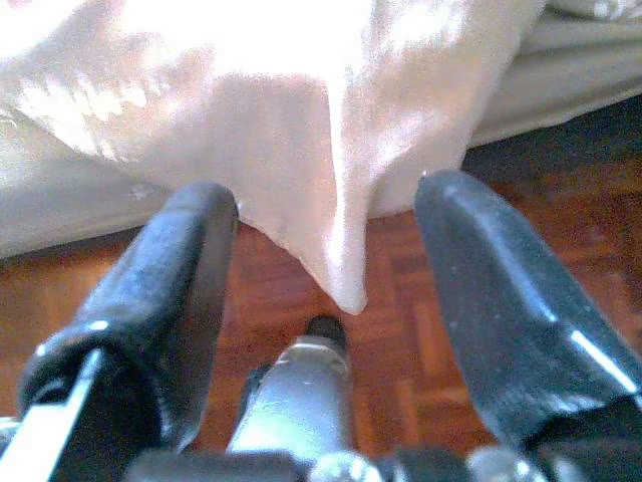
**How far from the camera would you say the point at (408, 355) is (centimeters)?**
68.5

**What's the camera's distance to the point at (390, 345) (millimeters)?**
686

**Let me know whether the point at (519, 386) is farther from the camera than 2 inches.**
Yes.

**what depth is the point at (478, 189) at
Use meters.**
0.079

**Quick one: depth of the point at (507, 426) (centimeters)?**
6.5

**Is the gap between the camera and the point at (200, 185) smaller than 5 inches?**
Yes.

